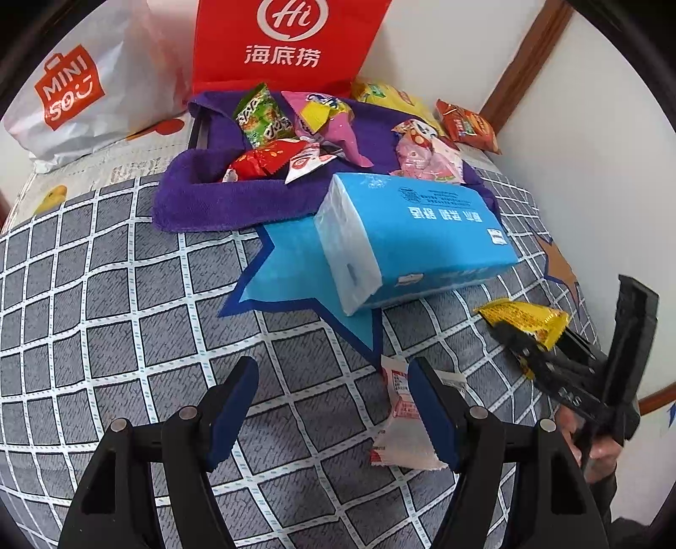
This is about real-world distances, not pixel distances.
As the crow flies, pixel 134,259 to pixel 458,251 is 22.8 centimetres.
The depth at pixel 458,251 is 15.8 centimetres.
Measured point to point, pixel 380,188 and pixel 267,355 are 12.7 centimetres apart.
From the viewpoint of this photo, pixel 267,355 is 14.9 centimetres away.
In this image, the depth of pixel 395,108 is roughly 33.5 centimetres.
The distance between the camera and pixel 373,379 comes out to 16.2 centimetres.
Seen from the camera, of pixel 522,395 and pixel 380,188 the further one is pixel 522,395.
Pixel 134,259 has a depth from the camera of 14.6 centimetres.
